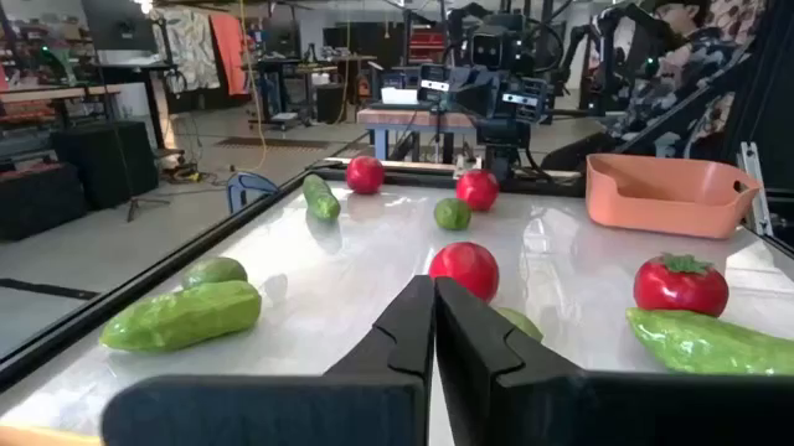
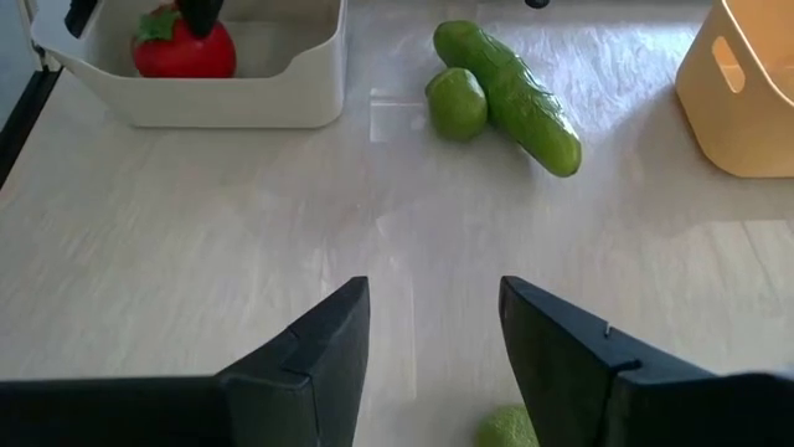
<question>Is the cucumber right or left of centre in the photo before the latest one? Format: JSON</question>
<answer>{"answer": "left"}</answer>
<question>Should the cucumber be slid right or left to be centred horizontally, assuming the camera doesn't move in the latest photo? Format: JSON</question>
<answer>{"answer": "left"}</answer>
